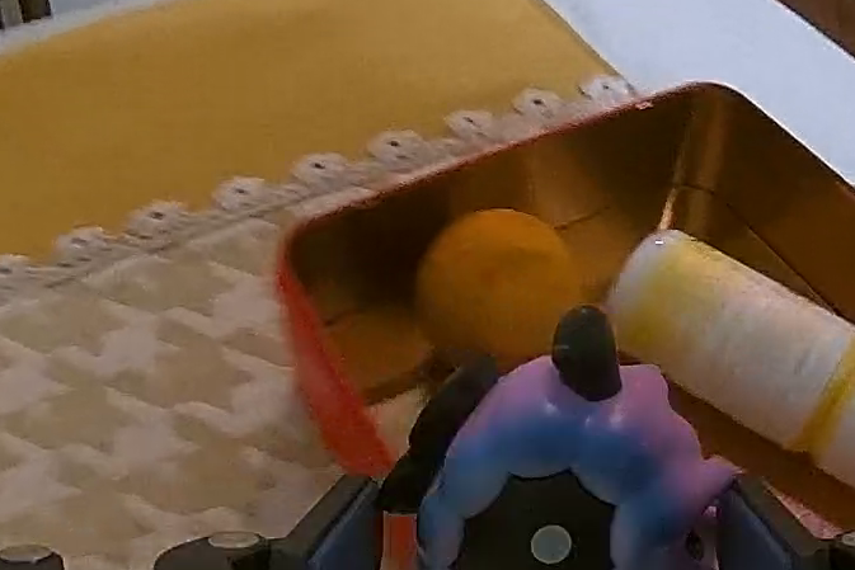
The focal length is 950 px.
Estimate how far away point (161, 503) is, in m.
0.280
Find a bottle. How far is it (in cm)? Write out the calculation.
Pixel: (766, 357)
Opposite edges: (733, 418), (801, 297)
Span in the image = √((801 − 733)² + (418 − 297)²) = 139 px
Physical span ≈ 4.3 cm
Distance from the camera = focal length × physical span / span in the image = 950 × 4.3 / 139 = 29.4 cm
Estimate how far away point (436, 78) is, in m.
0.438
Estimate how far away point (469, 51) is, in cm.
45.5
